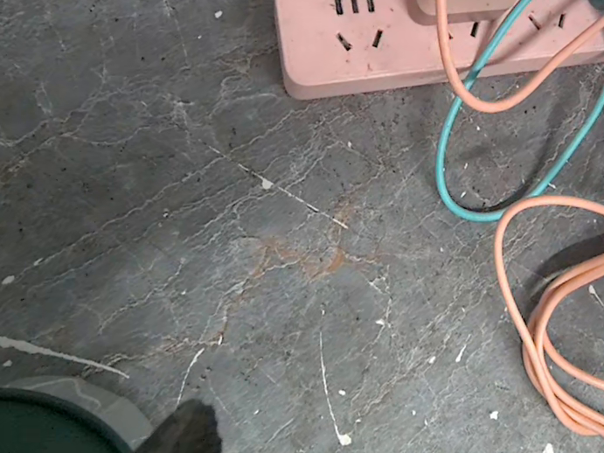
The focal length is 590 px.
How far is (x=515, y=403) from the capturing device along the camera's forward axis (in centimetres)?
24.6

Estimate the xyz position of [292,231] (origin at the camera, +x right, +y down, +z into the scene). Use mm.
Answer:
(-2, 0, 243)

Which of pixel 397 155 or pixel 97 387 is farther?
pixel 397 155

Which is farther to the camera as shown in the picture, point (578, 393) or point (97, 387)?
point (578, 393)

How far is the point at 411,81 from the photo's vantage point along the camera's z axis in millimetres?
235

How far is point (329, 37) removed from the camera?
0.221 m

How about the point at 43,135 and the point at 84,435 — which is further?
the point at 43,135

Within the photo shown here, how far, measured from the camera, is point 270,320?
0.789 feet

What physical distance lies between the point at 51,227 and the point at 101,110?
0.140ft

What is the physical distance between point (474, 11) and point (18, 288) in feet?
0.614

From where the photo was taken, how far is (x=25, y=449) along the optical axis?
0.152m

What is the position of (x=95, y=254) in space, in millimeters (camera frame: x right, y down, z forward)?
(-71, 7, 237)

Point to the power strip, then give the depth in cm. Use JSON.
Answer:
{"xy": [346, 29], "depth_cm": 22.2}

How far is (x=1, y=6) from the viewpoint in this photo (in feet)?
0.786

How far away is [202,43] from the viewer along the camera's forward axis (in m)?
0.245

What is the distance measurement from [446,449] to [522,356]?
0.149ft

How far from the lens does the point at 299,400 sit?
9.43 inches

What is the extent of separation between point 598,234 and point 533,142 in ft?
0.164
